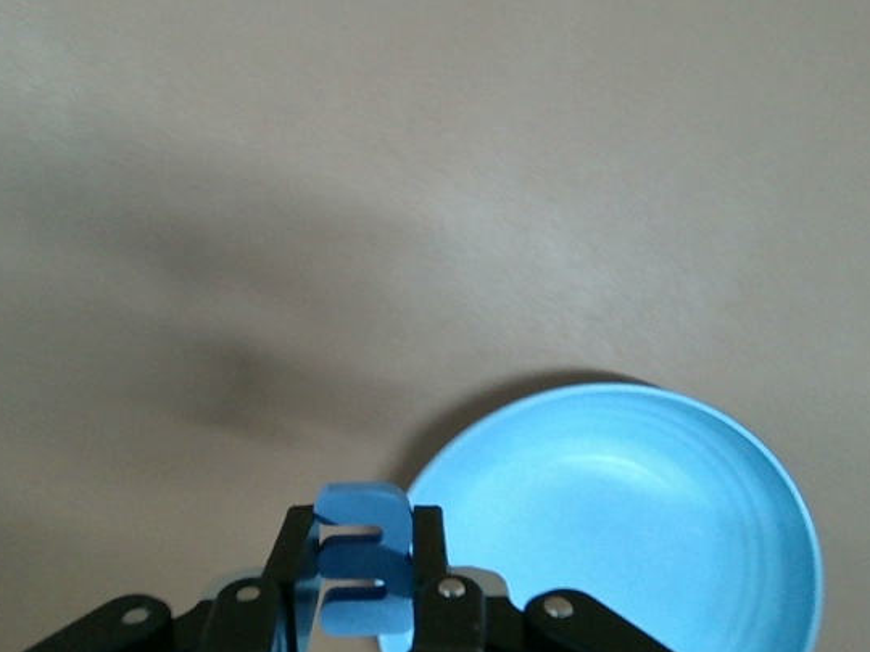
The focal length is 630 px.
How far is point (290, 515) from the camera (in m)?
0.153
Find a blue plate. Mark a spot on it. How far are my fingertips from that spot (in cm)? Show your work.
Where the fingertips would meet: pixel (365, 536), depth: about 16.4 cm
Blue plate: pixel (622, 493), depth: about 28.6 cm
Forward = object depth - fingertip depth = 28.6 - 16.4 = 12.2 cm
Right of the fingertips: about 11.0 cm
Down from the fingertips: about 2.5 cm
Distance = sqrt(forward^2 + right^2 + down^2) = sqrt(12.2^2 + 11.0^2 + 2.5^2) = 16.6 cm
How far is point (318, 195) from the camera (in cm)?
27.4
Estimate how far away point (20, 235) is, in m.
0.271
